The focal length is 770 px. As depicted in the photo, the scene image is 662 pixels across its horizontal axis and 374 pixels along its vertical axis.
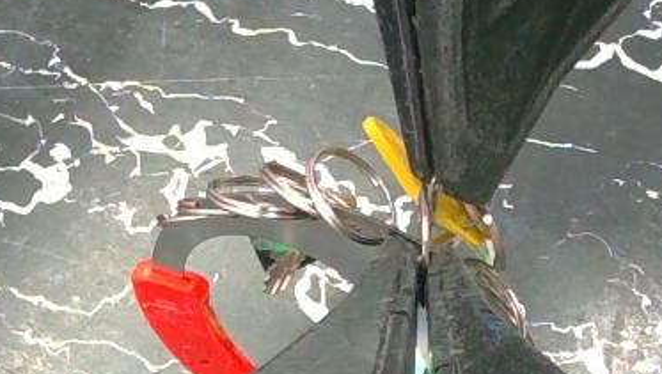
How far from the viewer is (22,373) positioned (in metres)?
0.272

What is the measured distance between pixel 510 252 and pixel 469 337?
193 millimetres

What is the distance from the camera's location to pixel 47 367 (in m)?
0.268

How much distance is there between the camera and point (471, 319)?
10.0 cm

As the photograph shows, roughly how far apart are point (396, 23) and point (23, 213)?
207 millimetres

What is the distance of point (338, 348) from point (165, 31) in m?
0.260

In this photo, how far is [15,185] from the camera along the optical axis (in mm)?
298

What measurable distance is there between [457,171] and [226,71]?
0.198 meters

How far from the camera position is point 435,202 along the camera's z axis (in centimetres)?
14.5

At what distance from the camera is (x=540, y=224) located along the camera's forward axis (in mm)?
283

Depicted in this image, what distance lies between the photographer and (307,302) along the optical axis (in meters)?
0.274

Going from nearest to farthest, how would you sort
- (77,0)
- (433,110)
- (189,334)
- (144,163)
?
1. (433,110)
2. (189,334)
3. (144,163)
4. (77,0)

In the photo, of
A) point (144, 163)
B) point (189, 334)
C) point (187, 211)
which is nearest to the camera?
point (187, 211)

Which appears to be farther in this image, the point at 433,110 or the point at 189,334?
the point at 189,334

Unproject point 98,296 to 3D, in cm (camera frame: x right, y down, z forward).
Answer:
(-7.9, 3.8, 27.8)

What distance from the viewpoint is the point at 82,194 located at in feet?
0.970

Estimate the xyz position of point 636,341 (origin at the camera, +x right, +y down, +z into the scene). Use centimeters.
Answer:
(10.9, 5.5, 26.2)

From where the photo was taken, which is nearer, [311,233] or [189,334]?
[311,233]

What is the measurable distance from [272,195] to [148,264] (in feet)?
0.154

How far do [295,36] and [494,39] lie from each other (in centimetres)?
20.6

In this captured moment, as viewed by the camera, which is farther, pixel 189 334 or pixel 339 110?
pixel 339 110

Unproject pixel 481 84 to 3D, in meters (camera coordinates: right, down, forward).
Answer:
(0.026, -0.018, 0.130)

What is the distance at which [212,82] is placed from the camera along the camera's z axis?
316 millimetres
